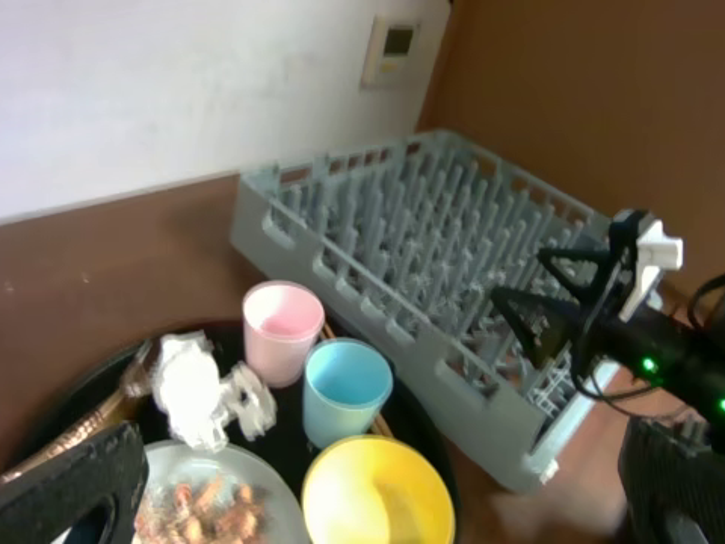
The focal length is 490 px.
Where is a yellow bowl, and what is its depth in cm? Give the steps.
Location: (376, 500)
Edges: (304, 489), (446, 489)
Apparent span = 446 - 304 = 142 px
Actual span: about 12.1 cm
Depth = focal length * actual span / apparent span = 490 * 12.1 / 142 = 41.8 cm
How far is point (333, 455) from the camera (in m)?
0.405
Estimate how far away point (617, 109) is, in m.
0.901
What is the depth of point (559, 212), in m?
0.912
